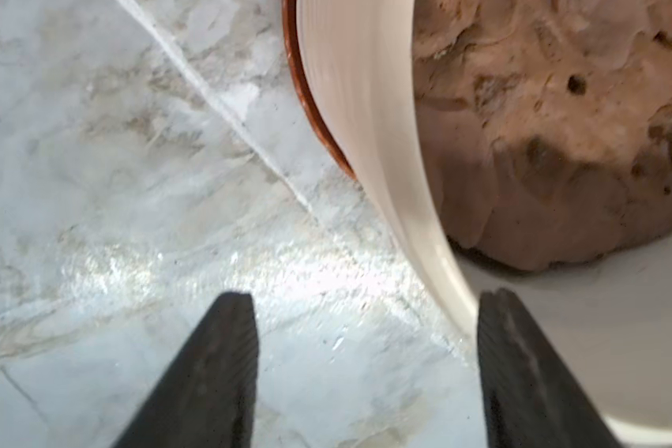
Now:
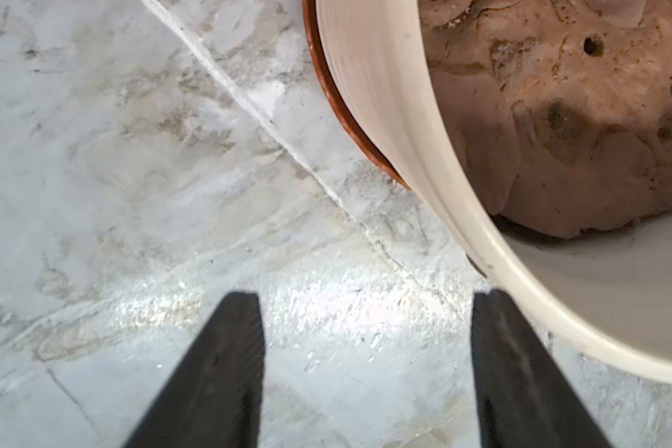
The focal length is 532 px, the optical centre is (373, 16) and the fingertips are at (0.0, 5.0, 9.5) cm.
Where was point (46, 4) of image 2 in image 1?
out of view
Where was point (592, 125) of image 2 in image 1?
[569, 162]
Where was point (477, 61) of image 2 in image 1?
[460, 96]
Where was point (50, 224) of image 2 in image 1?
[7, 220]
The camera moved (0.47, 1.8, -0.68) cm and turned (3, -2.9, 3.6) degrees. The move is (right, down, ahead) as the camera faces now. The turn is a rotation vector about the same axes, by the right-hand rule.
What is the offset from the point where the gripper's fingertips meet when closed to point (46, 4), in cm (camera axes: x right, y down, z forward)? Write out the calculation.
Same point in image 1: out of view, so can't triangulate
Depth by eye ≈ 25.6 cm
Right of the camera = (x − centre x) × depth / focal length = (46 − 373) × 25.6 / 532 = -15.7 cm
Down from the camera = (y − centre y) × depth / focal length = (4 − 16) × 25.6 / 532 = -0.6 cm
From the fingertips = (right, down, depth) − fingertips = (-15.7, -0.6, 25.6) − (0.0, 5.0, 9.5) = (-15.7, -5.6, 16.1) cm
Between the fingers? no
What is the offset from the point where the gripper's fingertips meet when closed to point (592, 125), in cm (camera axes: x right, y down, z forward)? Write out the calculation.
Same point in image 1: (569, 162)
Lens distortion: small
Without the rotation = (569, 162) rotated by (-3, 2.9, -3.6) degrees = (614, 182)
Parallax in y = 182 − 125 = 57 px
Pixels from centre = 182 − 16 = 166 px
Depth = (focal length × move down − pixels from centre × move ahead) / parallax = (532 × 1.8 − 166 × (-0.68)) / 57 = (957.6 − (-112.88)) / 57 = 1070.48 / 57 = 18.8 cm
Right of the camera ≈ 7.8 cm
Down from the camera ≈ 3.6 cm
From the fingertips = (right, down, depth) − fingertips = (7.8, 3.6, 18.8) − (0.0, 5.0, 9.5) = (7.8, -1.4, 9.3) cm
Between the fingers? no
